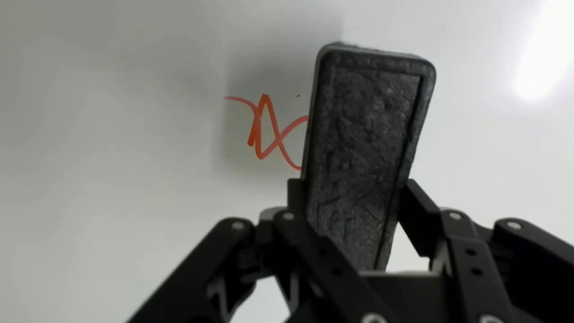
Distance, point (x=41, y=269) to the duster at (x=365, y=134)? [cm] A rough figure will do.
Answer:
36 cm
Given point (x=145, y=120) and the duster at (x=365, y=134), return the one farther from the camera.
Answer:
point (x=145, y=120)
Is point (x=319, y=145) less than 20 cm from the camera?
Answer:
yes
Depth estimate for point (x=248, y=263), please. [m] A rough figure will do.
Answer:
0.11 m
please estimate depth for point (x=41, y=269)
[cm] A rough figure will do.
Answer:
33 cm
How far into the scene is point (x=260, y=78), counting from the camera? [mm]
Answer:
239 mm
